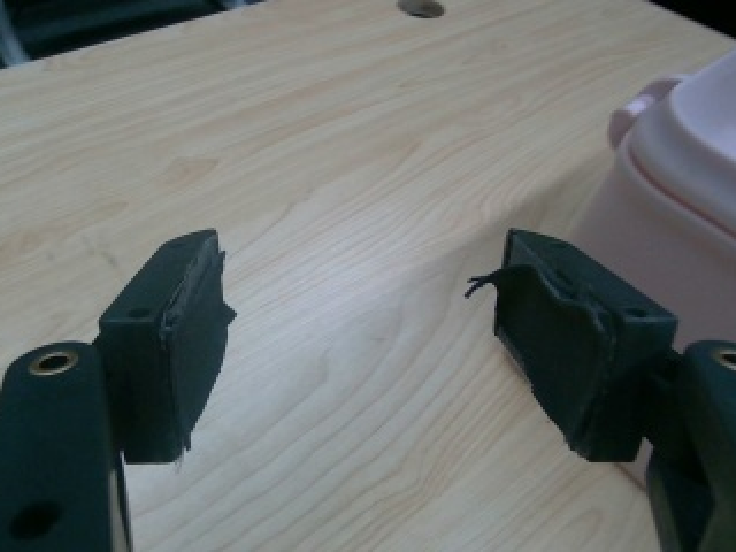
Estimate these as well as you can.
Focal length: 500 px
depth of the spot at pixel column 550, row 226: 337 millimeters
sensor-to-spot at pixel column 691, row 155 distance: 159 millimeters
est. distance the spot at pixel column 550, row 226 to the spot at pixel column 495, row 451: 163 millimeters
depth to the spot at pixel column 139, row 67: 384 millimeters
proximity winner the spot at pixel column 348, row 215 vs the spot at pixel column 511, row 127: the spot at pixel column 348, row 215
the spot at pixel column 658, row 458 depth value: 76 millimeters
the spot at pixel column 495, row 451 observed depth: 237 millimeters
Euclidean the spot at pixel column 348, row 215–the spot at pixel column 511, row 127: 169 millimeters
